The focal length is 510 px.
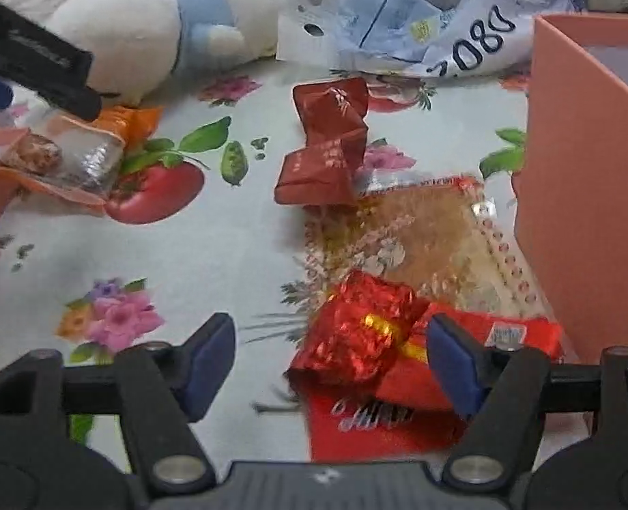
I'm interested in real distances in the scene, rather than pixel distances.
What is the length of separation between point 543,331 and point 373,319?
7.1 cm

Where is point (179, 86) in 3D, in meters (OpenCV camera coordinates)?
(-0.128, -0.157, 0.449)

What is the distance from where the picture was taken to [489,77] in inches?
15.82

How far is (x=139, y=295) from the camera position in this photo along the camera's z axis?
258 mm

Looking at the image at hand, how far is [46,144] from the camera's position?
0.32m

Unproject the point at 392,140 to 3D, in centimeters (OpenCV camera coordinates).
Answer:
(5.4, -7.8, 33.9)

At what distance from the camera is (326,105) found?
326 mm

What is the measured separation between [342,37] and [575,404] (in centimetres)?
41.5

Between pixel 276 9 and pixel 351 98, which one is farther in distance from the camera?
pixel 276 9

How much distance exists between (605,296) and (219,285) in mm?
181

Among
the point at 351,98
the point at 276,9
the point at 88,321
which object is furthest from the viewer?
the point at 276,9

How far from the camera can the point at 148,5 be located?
1.204 feet

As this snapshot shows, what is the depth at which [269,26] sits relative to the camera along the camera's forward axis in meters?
0.41

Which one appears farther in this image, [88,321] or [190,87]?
[190,87]

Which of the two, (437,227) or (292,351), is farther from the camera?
(437,227)

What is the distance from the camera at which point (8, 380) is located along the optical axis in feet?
0.25

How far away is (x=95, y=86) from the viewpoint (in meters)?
0.39

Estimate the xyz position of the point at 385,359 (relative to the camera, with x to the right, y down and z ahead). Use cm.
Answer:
(2.8, 4.2, 19.9)

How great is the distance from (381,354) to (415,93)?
259 millimetres

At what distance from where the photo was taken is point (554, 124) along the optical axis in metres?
0.19

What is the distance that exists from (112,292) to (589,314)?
0.759ft

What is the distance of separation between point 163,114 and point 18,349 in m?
0.25

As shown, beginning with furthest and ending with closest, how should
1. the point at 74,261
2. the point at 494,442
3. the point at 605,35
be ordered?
1. the point at 74,261
2. the point at 605,35
3. the point at 494,442
